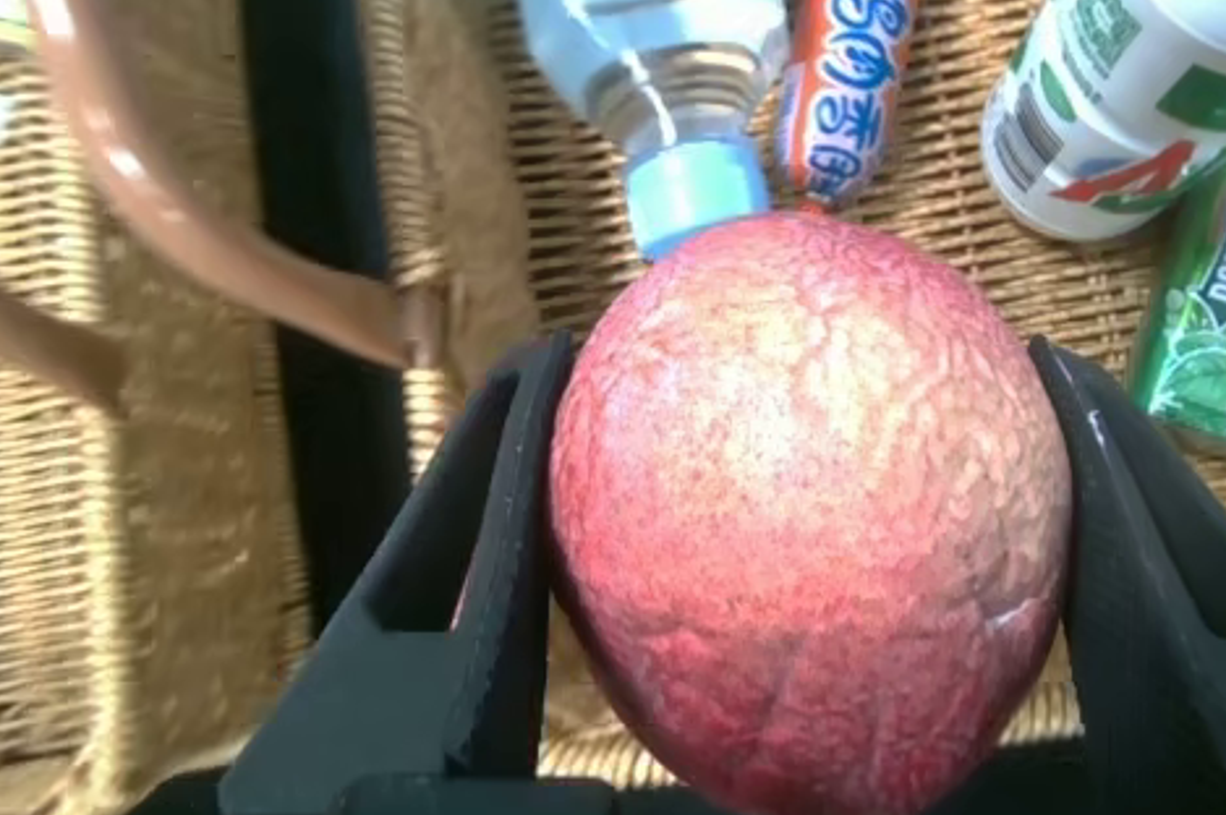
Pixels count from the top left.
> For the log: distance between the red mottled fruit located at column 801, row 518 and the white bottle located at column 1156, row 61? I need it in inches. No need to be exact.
4 in
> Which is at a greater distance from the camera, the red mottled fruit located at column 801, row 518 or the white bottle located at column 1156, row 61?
The white bottle
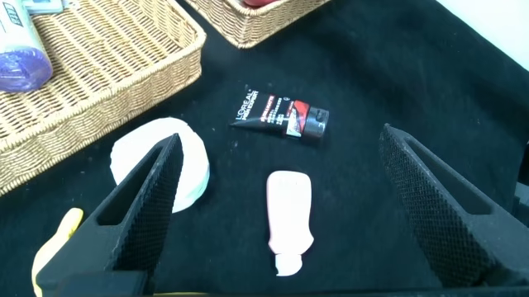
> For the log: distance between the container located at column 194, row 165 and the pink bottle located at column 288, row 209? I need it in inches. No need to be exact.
5 in
